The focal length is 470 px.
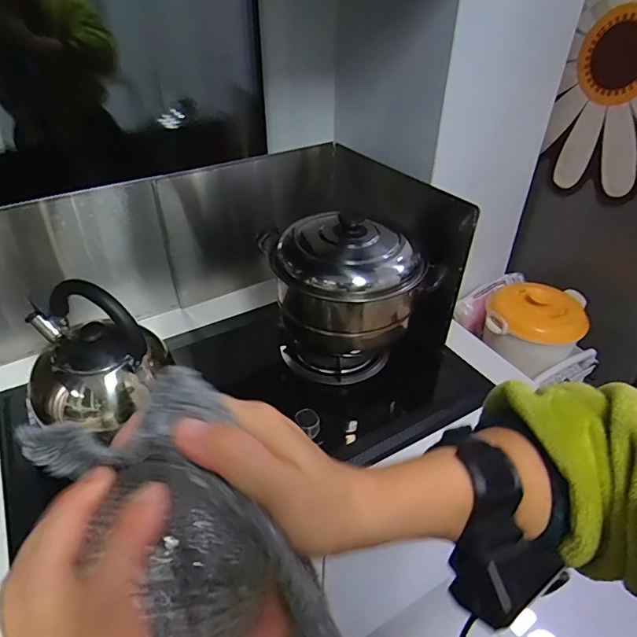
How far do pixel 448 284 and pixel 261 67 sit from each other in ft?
1.887

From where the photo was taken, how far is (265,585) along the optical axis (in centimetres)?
21.2

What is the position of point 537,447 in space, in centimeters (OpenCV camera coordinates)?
(13.0, 7.7, 27.8)

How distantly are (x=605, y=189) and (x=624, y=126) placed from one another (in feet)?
0.398

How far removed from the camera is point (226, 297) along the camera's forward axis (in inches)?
40.06

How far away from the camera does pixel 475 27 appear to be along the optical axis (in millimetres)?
1076

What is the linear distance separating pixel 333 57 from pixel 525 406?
924 millimetres

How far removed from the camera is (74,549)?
0.175 metres

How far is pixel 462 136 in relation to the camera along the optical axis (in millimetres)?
1184

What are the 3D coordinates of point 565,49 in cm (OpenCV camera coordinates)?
(46.8, -51.0, 88.6)

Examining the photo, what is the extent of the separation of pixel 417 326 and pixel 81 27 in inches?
58.52

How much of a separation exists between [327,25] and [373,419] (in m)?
0.811

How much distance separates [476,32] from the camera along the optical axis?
108.2cm

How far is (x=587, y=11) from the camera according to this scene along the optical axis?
0.818 meters

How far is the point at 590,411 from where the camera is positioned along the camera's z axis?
284mm

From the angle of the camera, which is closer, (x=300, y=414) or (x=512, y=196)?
(x=300, y=414)

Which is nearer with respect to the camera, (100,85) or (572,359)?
(572,359)

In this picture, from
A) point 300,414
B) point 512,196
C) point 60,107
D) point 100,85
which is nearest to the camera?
point 300,414

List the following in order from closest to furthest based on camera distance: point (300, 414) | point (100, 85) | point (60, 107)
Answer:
point (300, 414)
point (60, 107)
point (100, 85)

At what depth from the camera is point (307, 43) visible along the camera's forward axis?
95.2 cm

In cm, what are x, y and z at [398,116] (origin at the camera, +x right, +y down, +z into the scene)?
(15.3, -38.6, 89.3)

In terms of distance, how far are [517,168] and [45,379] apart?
1.023 meters

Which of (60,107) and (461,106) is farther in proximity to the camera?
(60,107)
